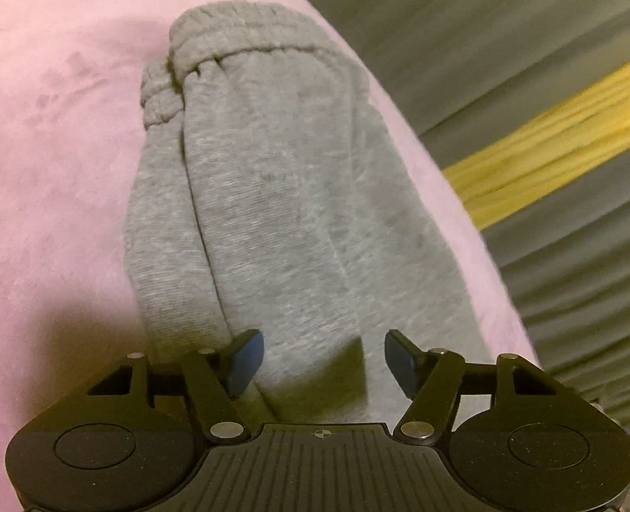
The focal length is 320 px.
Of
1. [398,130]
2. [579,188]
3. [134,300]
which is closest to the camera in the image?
[134,300]

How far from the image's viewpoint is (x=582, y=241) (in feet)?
2.76

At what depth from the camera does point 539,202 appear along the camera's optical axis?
34.74 inches

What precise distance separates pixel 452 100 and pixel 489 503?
1.13 meters

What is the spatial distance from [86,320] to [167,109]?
0.12m

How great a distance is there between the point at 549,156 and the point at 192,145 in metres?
1.07

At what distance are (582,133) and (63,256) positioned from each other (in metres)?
1.17

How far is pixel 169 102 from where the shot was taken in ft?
0.54

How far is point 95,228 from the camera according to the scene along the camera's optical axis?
5.34 inches

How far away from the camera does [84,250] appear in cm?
12.8

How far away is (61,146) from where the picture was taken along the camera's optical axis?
133 millimetres

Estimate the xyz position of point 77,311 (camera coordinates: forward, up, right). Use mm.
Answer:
(118, -25, -110)

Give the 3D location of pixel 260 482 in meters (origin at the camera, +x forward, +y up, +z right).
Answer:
(0.047, -0.040, -0.010)

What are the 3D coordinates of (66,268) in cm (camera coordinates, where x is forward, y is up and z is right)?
(12.0, -0.6, -11.8)

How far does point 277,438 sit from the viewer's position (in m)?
0.06

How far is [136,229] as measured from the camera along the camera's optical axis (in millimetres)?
142

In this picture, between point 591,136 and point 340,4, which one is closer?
point 591,136

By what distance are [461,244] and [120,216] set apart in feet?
1.21

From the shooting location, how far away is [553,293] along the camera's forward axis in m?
0.98

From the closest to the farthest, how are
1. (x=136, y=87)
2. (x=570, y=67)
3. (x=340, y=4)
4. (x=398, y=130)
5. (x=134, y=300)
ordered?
(x=134, y=300), (x=136, y=87), (x=398, y=130), (x=570, y=67), (x=340, y=4)

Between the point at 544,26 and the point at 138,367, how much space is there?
3.867ft

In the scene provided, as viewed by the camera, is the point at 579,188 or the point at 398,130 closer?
the point at 398,130

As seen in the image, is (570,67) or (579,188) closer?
(570,67)
